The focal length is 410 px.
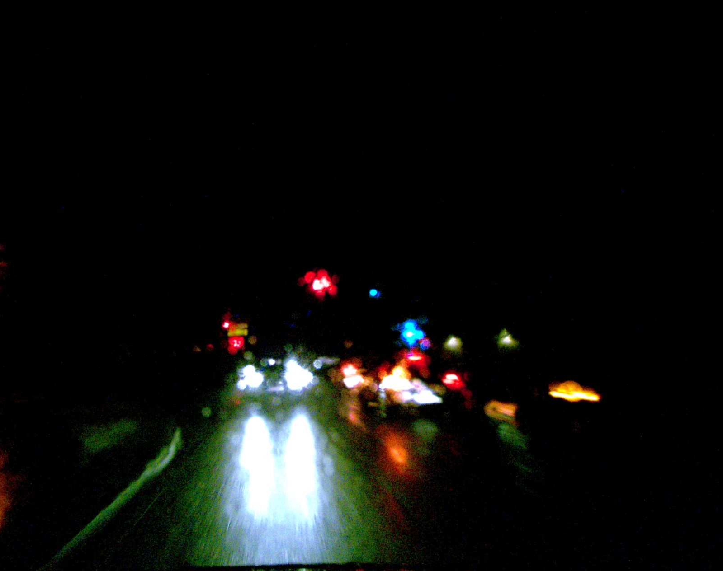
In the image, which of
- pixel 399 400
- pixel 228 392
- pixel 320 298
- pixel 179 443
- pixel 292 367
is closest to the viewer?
pixel 179 443

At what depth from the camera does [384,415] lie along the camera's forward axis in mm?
9530

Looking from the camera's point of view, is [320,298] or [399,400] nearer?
[399,400]

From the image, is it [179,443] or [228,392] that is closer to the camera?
[179,443]

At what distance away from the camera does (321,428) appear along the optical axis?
890 centimetres

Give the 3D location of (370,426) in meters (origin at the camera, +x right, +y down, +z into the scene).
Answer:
(0.23, 3.11, 9.06)

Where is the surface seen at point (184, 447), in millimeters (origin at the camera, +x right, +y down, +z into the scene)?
(-3259, 2975, 6911)

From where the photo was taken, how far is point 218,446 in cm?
699

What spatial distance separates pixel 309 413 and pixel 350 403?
2495 mm

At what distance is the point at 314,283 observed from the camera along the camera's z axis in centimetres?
2688

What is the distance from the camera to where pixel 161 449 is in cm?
619

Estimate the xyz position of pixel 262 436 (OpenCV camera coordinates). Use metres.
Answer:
(-2.00, 3.06, 7.97)

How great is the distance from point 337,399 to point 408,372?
594 centimetres

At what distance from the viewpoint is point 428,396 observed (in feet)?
30.5

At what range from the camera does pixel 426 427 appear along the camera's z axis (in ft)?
29.8

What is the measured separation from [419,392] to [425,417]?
566 millimetres

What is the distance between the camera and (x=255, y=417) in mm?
10556

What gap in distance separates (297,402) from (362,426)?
5.14 m

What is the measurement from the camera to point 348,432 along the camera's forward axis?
8469 millimetres

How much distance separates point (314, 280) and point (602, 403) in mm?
23936

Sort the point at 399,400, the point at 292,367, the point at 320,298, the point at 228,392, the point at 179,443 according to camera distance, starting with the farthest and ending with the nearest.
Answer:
1. the point at 320,298
2. the point at 228,392
3. the point at 292,367
4. the point at 399,400
5. the point at 179,443

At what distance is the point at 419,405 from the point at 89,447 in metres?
6.73
